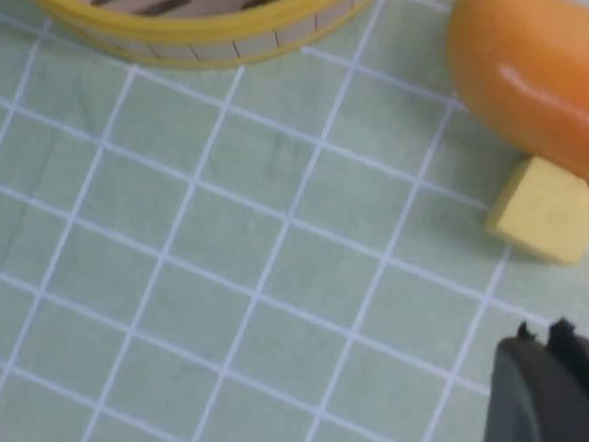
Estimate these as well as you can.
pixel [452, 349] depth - 0.389m.
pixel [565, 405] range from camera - 0.095m.
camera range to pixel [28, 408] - 0.400m.
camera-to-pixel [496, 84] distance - 0.350m.
